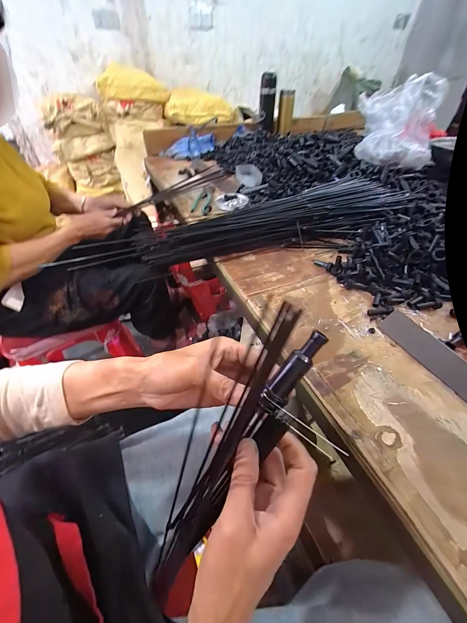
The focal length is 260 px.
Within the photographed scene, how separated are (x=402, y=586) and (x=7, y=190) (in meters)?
0.952

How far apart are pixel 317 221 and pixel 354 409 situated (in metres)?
0.413

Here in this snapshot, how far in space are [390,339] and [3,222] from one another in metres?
0.811

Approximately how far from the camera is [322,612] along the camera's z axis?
0.896ft

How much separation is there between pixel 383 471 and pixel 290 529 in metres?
0.148

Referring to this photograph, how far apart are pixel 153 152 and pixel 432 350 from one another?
1133 millimetres

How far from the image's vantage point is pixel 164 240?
535mm

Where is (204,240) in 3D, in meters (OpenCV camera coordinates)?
(-0.057, -0.141, 0.531)

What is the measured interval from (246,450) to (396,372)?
257mm

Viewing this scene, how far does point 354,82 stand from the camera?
7.035ft

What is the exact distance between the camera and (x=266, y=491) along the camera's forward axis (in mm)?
224

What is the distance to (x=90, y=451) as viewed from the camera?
1.266 ft

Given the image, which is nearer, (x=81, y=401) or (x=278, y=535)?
(x=278, y=535)

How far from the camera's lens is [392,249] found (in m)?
0.509

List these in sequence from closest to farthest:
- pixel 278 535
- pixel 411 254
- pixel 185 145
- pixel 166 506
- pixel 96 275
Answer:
pixel 278 535, pixel 166 506, pixel 411 254, pixel 96 275, pixel 185 145

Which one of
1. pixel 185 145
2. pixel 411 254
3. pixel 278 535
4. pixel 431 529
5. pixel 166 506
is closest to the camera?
pixel 278 535

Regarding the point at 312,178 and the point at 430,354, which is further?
the point at 312,178

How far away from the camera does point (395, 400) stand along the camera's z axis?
1.097ft

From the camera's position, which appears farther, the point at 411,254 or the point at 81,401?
the point at 411,254

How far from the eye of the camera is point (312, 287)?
48.9cm

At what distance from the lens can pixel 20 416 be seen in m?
0.300

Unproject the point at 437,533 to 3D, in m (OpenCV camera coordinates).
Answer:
(0.187, 0.203, 0.242)

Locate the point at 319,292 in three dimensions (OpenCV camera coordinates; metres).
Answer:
(0.155, -0.034, 0.478)
